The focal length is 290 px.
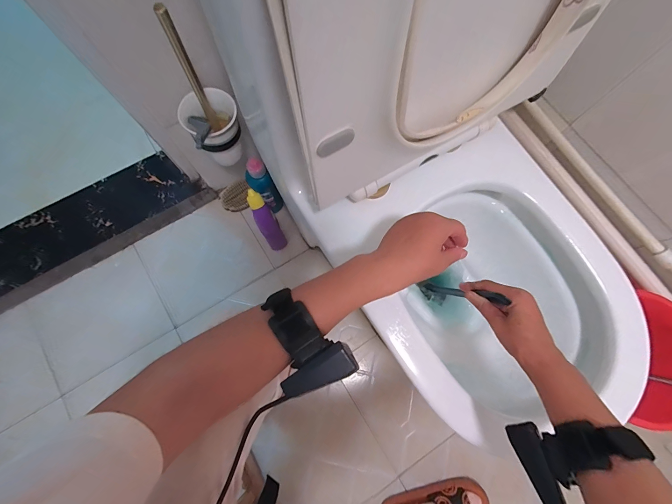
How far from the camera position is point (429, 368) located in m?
0.398

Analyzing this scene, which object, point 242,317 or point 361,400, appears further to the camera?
point 361,400

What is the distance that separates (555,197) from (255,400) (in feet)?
1.722

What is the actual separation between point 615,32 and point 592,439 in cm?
66.2

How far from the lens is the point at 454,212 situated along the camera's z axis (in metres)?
0.555

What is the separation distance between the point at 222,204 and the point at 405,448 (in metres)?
0.797

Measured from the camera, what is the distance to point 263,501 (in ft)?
1.605

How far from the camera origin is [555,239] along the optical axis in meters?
0.472

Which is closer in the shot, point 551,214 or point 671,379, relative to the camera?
point 551,214

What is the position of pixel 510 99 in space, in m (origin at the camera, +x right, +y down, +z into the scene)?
(0.248, -0.217, 0.414)

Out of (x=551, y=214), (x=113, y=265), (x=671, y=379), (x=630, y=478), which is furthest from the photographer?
(x=113, y=265)

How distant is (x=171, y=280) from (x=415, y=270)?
0.770m

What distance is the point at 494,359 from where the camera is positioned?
1.702 feet

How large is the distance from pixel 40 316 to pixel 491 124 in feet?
3.531

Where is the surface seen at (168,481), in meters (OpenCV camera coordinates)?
(-0.160, 0.219, 0.279)

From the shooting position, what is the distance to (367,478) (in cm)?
70.6

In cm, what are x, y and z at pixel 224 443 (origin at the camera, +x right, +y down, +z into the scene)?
(-11.7, 20.1, 30.7)

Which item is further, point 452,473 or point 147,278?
point 147,278

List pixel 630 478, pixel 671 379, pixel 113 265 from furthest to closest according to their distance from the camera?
pixel 113 265 > pixel 671 379 > pixel 630 478

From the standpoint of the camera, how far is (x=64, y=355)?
2.481ft

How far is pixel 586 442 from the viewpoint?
0.248 meters

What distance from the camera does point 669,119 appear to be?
514 mm

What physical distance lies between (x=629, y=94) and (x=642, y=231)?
0.270 meters
